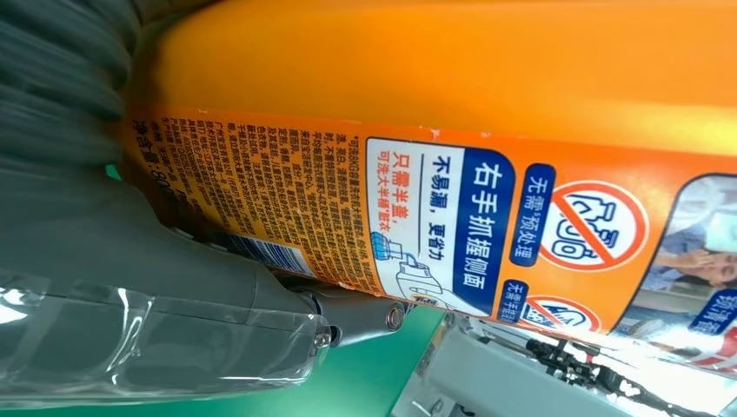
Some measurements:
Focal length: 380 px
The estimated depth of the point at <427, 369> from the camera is 4.4 feet.
